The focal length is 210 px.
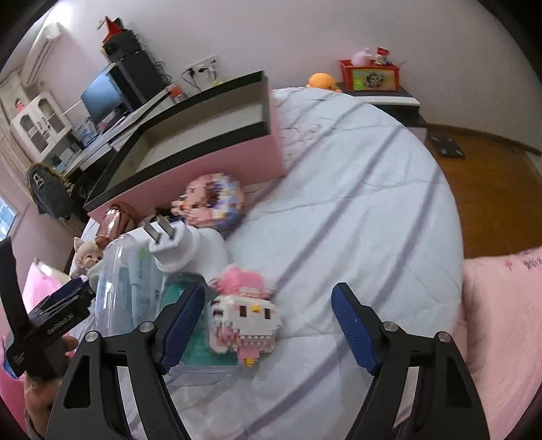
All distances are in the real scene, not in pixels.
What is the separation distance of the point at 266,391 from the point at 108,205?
10.47 inches

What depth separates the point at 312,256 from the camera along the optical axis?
0.448 feet

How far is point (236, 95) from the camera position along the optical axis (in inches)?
12.37

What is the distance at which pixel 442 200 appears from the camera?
0.124 meters

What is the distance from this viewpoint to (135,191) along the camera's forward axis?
195 millimetres

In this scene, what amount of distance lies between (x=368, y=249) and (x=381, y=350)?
7.8cm

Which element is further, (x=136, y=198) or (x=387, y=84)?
(x=387, y=84)

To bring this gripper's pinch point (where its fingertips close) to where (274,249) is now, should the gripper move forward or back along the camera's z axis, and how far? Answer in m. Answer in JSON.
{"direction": "forward", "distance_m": 0.020}

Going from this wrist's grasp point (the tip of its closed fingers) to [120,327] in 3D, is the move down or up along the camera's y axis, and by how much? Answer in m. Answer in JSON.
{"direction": "down", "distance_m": 0.024}

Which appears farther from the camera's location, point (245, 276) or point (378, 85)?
point (378, 85)

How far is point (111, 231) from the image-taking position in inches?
7.29

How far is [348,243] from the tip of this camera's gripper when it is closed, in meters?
0.060

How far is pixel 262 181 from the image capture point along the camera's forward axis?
0.639 feet

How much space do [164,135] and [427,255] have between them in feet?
1.520

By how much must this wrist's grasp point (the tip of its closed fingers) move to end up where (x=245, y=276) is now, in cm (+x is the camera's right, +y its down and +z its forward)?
(-1.2, -1.3, -2.2)

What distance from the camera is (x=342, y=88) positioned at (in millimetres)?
942

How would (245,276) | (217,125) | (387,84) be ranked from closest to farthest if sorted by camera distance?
(245,276)
(217,125)
(387,84)

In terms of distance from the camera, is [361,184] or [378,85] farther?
[378,85]

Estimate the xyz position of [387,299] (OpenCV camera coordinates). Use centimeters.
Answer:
(7.1, 4.0, 10.4)

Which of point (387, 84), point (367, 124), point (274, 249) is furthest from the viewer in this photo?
point (387, 84)

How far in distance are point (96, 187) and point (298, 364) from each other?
348 millimetres

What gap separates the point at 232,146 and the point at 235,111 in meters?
0.212

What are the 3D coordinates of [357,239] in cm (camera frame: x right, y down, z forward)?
(6.1, 0.5, 13.2)

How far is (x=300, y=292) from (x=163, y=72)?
1.652 m

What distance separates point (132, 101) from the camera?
91.0 centimetres

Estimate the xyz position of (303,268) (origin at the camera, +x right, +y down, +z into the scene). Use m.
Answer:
(0.023, 0.024, 0.134)

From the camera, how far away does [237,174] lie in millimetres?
187
